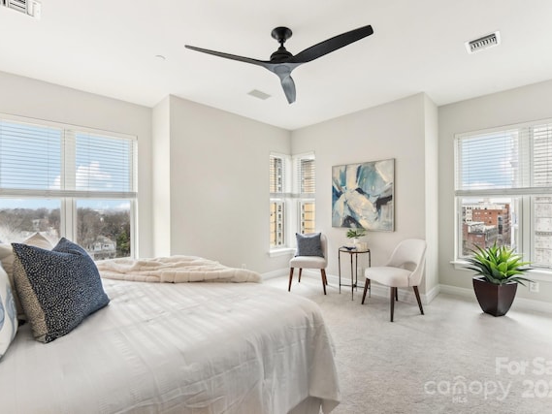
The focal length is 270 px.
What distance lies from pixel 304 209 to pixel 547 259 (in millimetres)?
3536

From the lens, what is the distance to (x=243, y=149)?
4.52 meters

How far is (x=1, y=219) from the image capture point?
307cm

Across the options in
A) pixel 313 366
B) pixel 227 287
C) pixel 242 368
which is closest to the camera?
pixel 242 368

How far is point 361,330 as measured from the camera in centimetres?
279

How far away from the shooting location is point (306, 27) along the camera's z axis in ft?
7.49

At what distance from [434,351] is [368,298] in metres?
1.46

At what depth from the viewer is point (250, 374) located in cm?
120

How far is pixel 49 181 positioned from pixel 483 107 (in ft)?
18.5

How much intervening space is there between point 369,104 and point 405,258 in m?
2.25

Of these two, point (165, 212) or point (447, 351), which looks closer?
point (447, 351)

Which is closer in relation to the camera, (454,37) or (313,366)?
(313,366)

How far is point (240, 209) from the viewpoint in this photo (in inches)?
175

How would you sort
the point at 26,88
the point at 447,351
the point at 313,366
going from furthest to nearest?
the point at 26,88, the point at 447,351, the point at 313,366

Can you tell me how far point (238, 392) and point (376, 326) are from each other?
7.18 ft

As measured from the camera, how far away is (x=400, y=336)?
2.62 meters

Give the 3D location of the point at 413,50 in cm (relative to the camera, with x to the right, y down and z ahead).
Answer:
(135, -152, 259)

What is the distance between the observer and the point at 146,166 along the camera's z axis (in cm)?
401

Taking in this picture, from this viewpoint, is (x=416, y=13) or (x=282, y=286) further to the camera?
(x=282, y=286)

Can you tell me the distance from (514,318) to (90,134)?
5592 mm

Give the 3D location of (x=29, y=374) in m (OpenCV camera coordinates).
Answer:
(-0.82, 0.56, 0.94)

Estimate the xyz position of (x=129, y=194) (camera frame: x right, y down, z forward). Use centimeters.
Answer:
(-205, -18, 388)

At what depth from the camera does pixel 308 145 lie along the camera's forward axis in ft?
16.4
